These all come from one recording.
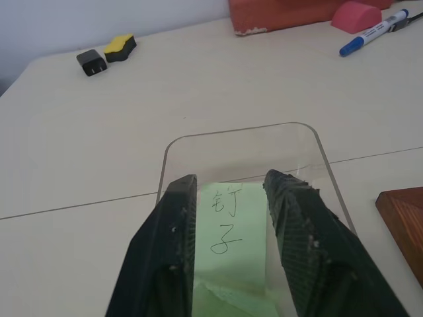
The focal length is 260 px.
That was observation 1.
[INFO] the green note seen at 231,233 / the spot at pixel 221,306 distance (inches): 1.7
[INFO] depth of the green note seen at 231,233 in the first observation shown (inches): 6.5
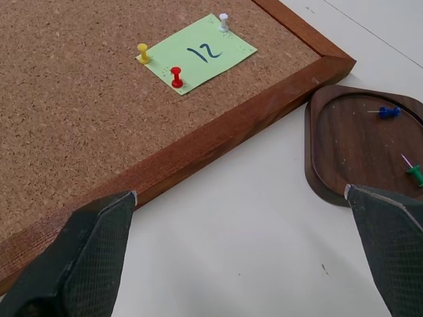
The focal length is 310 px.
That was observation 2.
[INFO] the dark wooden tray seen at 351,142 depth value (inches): 7.8
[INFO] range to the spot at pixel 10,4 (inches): 9.4
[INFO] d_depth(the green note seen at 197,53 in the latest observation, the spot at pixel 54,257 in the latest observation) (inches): 6.5
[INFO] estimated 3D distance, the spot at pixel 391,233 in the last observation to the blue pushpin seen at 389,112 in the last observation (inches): 6.4
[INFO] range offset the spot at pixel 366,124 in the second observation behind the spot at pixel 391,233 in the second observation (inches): 5.1
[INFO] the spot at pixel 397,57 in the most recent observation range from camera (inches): 10.2
